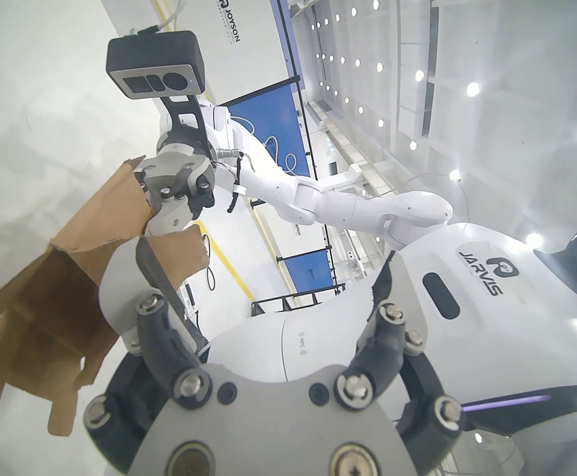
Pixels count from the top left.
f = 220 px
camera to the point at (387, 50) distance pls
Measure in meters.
around 4.4 m

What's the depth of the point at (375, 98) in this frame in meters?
around 5.3 m

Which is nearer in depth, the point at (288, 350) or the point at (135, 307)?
the point at (135, 307)

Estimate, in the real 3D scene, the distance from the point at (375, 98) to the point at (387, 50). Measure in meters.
around 1.0 m

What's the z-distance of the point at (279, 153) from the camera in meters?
around 3.0 m

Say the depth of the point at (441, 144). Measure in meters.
around 4.1 m

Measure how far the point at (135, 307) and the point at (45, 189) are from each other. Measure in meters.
around 0.3 m

